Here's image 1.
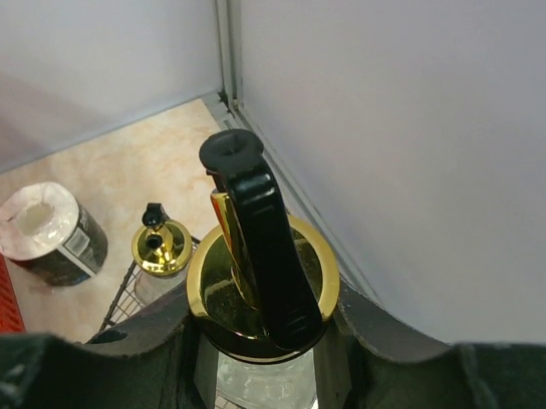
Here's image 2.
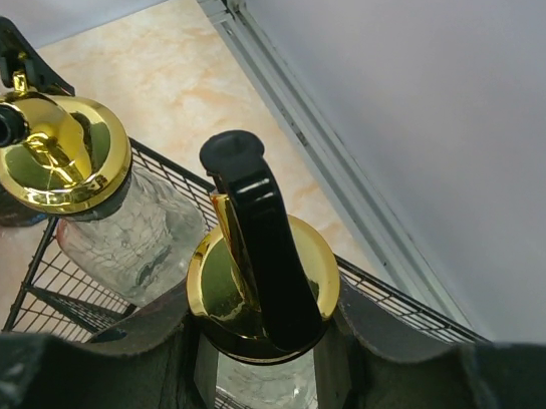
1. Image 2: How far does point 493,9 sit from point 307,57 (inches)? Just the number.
11.0
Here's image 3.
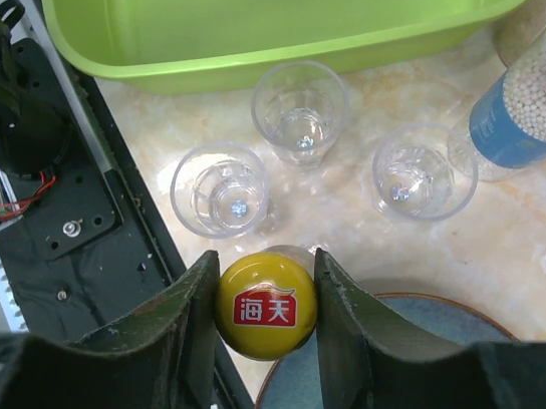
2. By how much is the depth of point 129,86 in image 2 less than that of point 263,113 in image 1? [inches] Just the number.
7.8
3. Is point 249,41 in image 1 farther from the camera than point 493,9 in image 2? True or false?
True
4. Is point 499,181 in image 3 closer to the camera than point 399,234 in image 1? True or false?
True
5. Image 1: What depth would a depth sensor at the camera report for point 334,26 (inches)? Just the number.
15.9
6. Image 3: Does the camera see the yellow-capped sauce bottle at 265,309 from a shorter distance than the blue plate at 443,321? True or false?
True
